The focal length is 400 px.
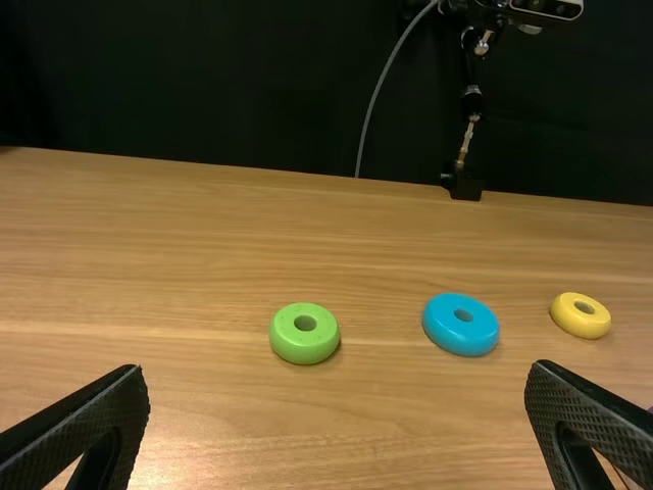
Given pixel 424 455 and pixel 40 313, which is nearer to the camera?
pixel 424 455

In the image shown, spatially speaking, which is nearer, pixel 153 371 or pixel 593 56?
pixel 153 371

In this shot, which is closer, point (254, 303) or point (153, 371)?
point (153, 371)

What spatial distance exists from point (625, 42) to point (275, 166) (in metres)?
0.62

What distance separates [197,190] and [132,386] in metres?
0.46

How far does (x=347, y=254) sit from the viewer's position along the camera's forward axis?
0.42 m

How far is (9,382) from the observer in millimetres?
242

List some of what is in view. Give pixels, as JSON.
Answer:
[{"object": "light green ring", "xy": [304, 333]}]

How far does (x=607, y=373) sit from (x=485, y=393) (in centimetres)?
11.8

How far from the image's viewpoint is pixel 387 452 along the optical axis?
0.773ft

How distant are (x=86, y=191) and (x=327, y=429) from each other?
15.75 inches

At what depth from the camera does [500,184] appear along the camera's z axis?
76.6 cm

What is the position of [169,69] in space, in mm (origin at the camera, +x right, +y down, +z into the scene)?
(-252, -272, 622)

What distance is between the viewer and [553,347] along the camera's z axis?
0.34m

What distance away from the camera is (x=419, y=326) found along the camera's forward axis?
13.36 inches

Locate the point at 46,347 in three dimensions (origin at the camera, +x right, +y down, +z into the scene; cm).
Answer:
(-19.3, 7.1, 26.8)

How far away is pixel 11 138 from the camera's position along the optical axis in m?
0.62

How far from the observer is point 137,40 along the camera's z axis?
0.60 m
